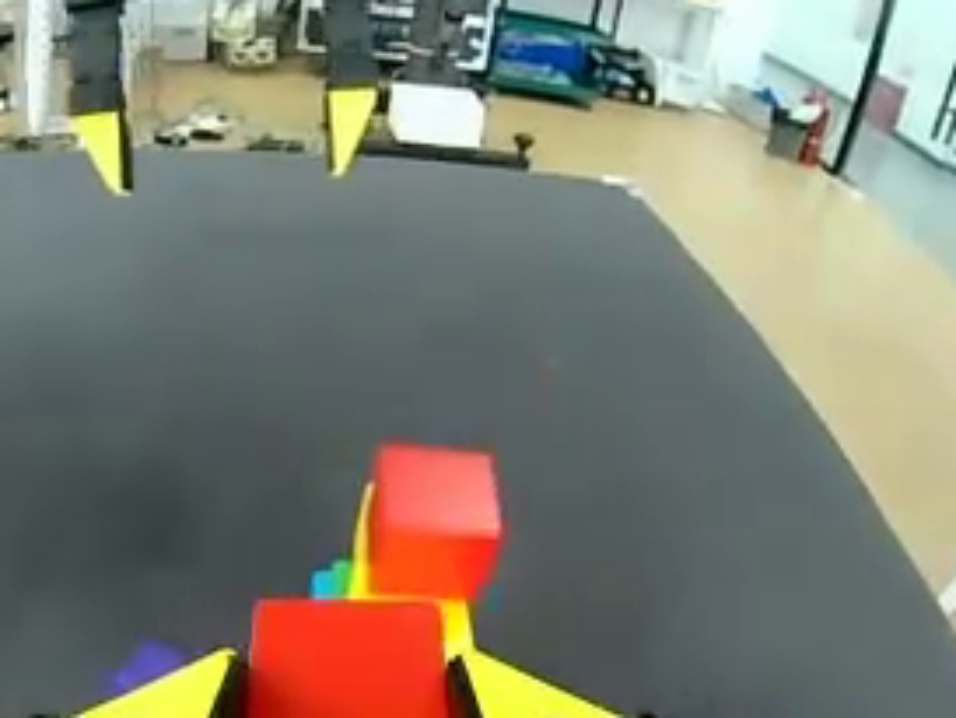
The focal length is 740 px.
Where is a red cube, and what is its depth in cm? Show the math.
Position in the image: (432, 520)
Opposite edges: (368, 518), (497, 527)
Apparent size = √((497 − 368)² + (527 − 518)²) = 129 px
Actual size ≈ 3.2 cm
Distance from the camera = focal length × actual size / apparent size = 740 × 3.2 / 129 = 18.4 cm
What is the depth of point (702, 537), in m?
0.34
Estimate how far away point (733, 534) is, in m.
0.35
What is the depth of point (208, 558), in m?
0.30
